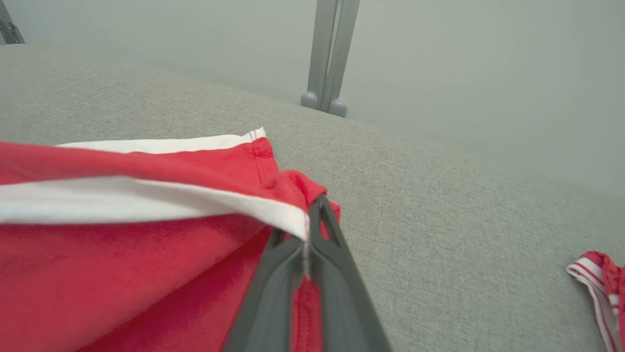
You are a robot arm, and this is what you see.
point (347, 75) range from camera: 62.7 centimeters.
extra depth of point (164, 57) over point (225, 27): 10.1 centimeters.
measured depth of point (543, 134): 58.0 centimeters.
